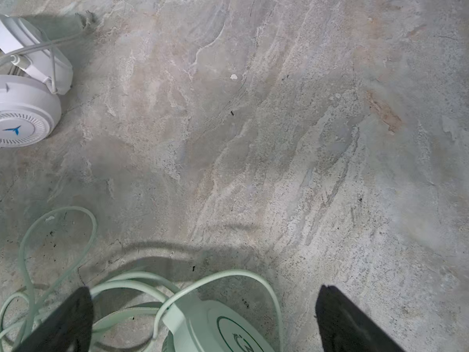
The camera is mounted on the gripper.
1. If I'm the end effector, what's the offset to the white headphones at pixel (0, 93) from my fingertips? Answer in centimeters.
left: 20; up: 1; forward: 20
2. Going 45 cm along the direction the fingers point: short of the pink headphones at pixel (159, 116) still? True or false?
Not in frame.
